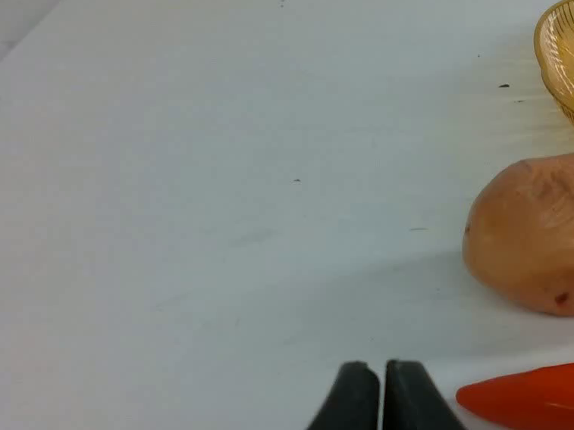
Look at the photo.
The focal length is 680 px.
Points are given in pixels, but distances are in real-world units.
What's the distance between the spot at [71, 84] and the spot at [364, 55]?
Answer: 9 inches
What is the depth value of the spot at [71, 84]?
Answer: 21 inches
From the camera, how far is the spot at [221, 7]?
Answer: 24 inches
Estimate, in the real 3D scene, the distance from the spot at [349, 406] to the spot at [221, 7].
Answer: 22 inches
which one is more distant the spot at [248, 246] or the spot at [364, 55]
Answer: The spot at [364, 55]
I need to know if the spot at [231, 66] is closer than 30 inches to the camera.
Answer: Yes
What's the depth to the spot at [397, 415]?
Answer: 4 inches
